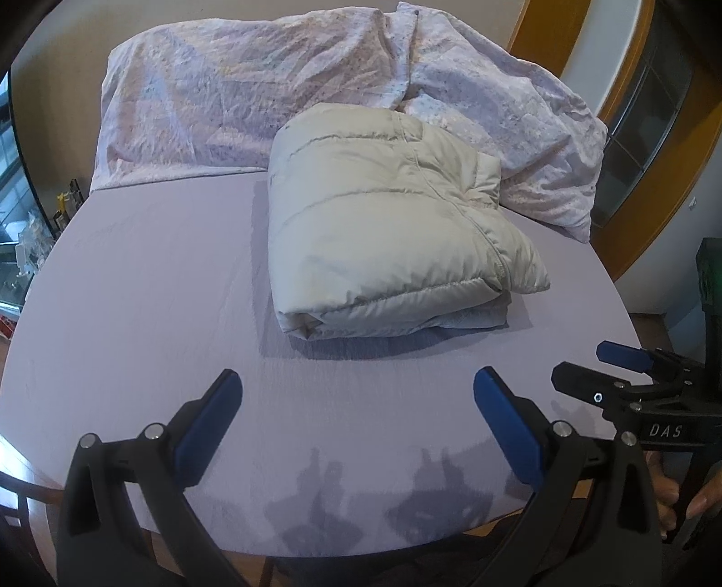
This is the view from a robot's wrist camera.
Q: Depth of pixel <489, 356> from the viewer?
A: That's 30.0 centimetres.
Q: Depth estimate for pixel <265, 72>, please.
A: Roughly 30.8 centimetres from the viewpoint.
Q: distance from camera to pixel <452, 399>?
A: About 26.7 centimetres from the camera.
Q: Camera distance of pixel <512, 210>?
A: Its depth is about 52.4 centimetres.
